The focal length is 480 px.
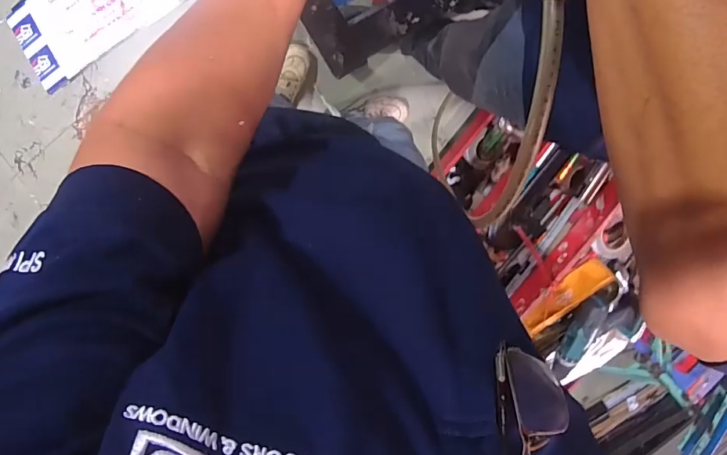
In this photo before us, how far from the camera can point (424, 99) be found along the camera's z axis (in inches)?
55.93

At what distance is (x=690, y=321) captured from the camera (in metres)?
0.185

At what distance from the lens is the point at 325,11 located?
1.587 ft

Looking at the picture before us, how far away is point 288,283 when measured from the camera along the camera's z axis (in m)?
0.231

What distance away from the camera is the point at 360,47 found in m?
0.515

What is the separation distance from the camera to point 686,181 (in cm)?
15.6

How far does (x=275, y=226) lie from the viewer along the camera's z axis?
0.288 m

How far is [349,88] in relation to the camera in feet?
4.418

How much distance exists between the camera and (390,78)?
4.538ft
